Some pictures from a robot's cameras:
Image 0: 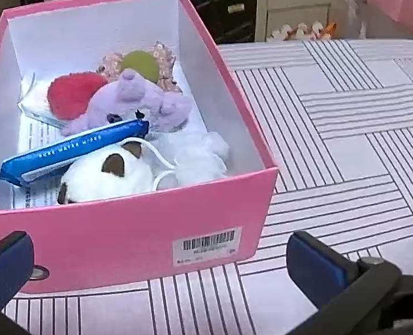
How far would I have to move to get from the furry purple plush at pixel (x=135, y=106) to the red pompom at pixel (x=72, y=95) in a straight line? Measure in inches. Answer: approx. 2.8in
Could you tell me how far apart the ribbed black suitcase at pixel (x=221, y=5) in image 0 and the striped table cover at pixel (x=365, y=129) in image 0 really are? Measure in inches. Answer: approx. 26.7in
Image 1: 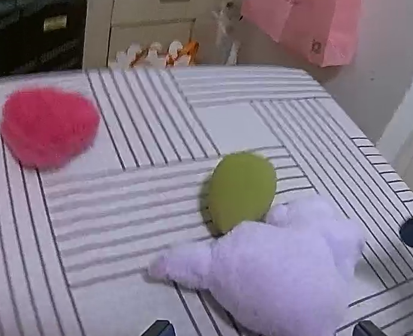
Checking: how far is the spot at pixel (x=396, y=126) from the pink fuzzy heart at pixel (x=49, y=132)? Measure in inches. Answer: approx. 29.5in
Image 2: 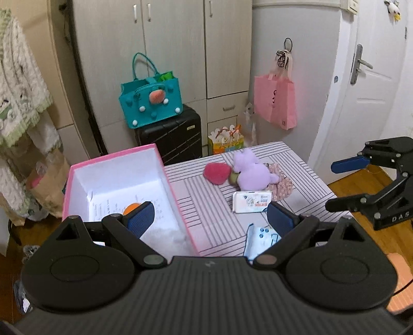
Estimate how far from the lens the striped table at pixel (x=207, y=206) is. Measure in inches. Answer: approx. 16.3in
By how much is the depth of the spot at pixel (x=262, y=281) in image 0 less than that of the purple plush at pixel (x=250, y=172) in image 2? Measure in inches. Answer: 3.5in
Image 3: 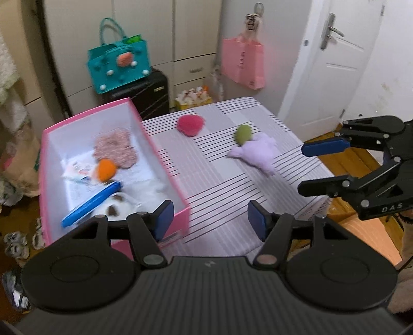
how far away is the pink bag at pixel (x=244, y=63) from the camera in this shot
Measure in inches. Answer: approx. 39.1in
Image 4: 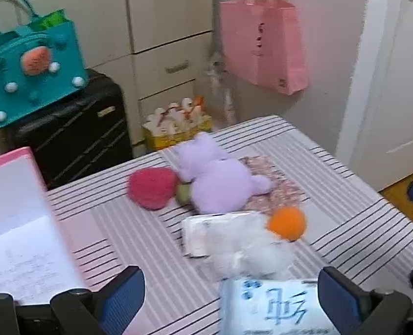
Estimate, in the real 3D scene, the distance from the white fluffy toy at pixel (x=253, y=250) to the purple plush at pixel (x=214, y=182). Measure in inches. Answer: approx. 4.0in
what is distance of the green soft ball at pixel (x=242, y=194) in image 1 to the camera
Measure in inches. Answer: approx. 10.1in
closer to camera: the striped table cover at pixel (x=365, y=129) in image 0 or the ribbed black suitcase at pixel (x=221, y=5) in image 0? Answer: the striped table cover
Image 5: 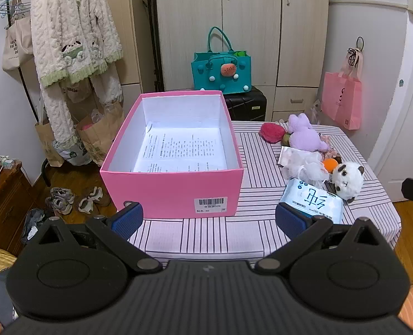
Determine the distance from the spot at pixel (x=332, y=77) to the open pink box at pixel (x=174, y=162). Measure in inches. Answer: approx. 41.7in
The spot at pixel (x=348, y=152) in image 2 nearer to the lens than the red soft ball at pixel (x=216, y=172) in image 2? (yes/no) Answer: no
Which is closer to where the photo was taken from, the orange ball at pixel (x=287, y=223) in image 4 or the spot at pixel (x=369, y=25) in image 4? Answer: the orange ball at pixel (x=287, y=223) in image 4
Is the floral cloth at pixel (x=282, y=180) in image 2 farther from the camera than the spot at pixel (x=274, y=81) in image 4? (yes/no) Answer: no
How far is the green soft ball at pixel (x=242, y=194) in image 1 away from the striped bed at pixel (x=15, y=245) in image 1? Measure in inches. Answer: approx. 5.2in
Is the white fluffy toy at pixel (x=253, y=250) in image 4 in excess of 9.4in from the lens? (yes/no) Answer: yes
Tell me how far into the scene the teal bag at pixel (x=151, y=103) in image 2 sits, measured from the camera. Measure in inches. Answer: approx. 34.3in
